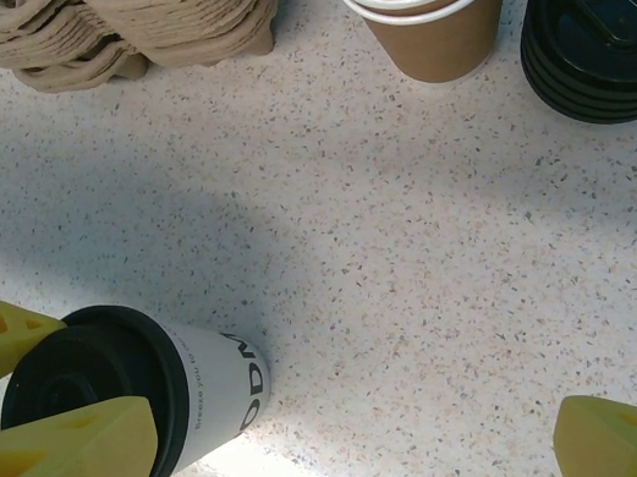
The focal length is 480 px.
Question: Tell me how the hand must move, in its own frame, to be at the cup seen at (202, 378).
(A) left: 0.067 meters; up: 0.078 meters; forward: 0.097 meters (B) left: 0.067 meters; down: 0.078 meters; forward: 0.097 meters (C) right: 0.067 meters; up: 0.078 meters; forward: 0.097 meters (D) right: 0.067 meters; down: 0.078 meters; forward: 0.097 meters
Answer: (B) left: 0.067 meters; down: 0.078 meters; forward: 0.097 meters

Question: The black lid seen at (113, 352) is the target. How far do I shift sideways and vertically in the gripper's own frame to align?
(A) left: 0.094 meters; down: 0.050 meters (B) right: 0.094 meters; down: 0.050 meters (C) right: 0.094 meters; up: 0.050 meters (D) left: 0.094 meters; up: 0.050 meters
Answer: (A) left: 0.094 meters; down: 0.050 meters

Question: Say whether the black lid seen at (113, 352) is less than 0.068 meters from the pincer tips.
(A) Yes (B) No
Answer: (B) No

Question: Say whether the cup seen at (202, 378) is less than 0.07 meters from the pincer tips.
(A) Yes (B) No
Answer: (B) No

